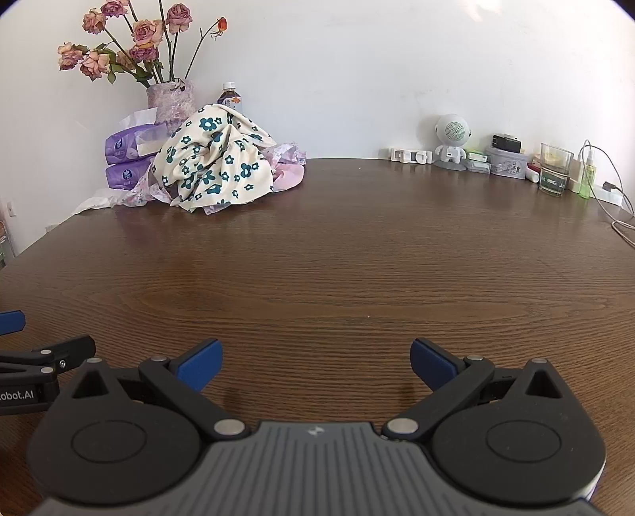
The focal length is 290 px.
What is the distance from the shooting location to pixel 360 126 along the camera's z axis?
2.190 feet

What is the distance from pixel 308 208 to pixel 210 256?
159mm

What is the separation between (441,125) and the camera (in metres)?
0.595

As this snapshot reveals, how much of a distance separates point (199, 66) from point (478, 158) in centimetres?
74.9

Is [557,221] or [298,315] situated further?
[557,221]

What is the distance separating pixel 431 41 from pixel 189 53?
2.028 ft

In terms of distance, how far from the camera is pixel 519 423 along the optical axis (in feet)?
0.152

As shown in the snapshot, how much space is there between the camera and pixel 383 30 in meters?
0.531

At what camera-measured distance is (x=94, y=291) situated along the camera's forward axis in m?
0.237

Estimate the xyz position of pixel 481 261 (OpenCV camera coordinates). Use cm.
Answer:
(16.2, -0.5, 26.2)

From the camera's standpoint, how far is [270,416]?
139mm

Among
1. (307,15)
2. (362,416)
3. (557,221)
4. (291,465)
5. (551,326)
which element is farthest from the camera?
(307,15)

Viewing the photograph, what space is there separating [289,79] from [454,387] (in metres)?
0.746

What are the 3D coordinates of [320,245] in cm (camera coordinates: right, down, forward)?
(0.3, -2.2, 30.0)

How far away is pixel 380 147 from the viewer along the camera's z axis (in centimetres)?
68.8

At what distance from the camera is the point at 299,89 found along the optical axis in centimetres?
63.2

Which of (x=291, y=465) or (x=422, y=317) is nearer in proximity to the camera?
(x=291, y=465)

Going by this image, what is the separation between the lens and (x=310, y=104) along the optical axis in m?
0.650

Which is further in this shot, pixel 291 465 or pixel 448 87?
pixel 448 87

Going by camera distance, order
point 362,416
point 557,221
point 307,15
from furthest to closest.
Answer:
point 307,15 → point 557,221 → point 362,416

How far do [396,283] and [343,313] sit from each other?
0.059m

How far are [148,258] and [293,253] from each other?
0.539 ft

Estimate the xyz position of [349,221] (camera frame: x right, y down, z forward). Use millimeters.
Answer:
(38, -54, 350)
